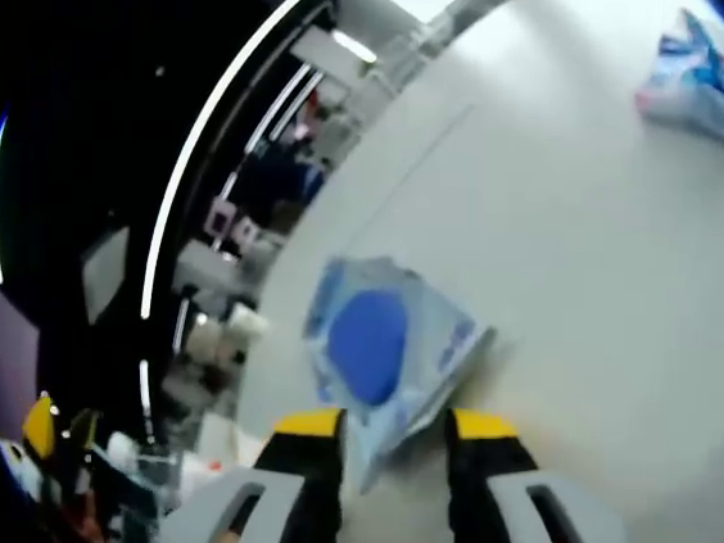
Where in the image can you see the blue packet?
(376, 347)

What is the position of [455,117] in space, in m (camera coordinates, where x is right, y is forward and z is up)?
(0.112, 0.293, 0.199)

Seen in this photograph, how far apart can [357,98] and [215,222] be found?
2.46 meters

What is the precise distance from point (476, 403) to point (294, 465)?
0.09 meters

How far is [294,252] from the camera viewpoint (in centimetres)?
72.7

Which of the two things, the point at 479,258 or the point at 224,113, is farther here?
the point at 224,113

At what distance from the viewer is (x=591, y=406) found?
6.4cm

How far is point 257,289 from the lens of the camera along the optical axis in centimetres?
281.5

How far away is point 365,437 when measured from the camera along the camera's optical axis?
0.14 m

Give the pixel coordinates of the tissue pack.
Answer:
(713, 67)

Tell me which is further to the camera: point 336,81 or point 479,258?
point 336,81

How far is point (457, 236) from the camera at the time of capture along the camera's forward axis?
0.18 meters

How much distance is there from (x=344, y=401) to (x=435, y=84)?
585mm

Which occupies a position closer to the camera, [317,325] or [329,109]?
[317,325]

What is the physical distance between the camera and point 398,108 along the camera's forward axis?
61.2 centimetres

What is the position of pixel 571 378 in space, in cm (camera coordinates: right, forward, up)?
(8.1, 7.7, -4.1)

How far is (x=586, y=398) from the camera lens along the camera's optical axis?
68mm

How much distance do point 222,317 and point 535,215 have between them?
3610 mm

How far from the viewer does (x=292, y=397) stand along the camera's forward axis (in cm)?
30.0
